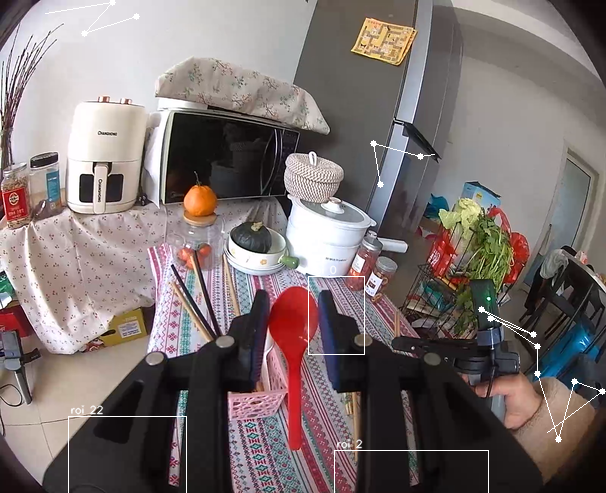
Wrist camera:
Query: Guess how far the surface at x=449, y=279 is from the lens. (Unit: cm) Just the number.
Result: 56.0
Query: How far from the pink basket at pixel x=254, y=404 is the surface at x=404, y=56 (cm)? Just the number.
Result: 102.2
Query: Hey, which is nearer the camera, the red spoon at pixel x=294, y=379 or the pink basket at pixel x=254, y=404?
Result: red spoon
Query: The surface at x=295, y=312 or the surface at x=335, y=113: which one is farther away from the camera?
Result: surface at x=335, y=113
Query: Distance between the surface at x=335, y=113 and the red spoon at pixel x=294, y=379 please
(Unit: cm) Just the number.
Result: 93.6
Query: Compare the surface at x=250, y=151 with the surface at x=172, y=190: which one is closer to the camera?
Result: surface at x=172, y=190
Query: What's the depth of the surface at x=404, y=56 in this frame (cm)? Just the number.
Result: 56.8
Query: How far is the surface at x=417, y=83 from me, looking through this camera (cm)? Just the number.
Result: 57.8
